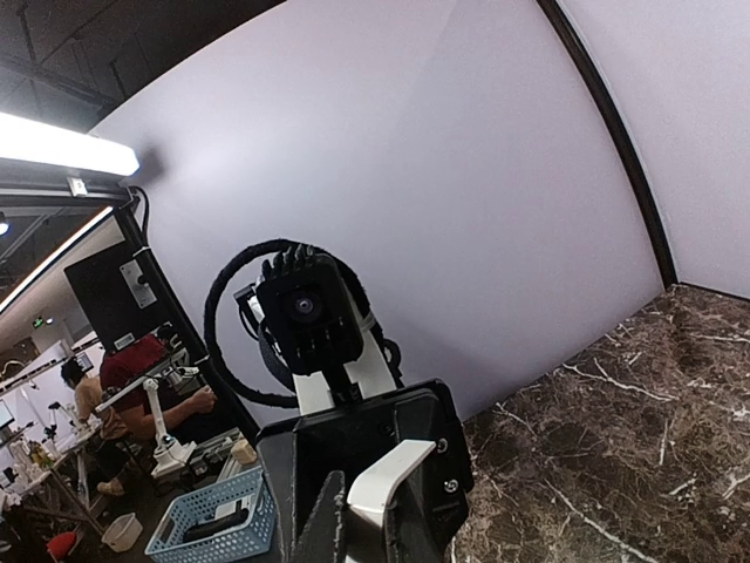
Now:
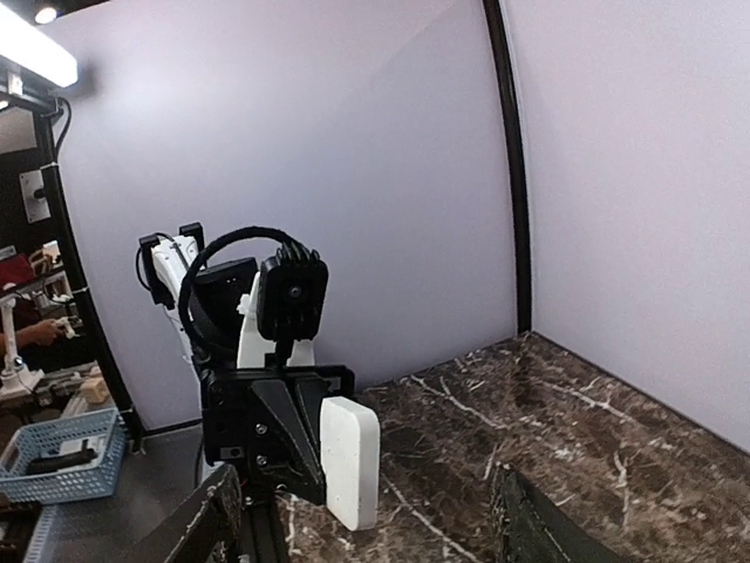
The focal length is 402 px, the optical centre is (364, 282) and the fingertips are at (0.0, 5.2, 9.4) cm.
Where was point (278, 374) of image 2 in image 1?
[345, 412]
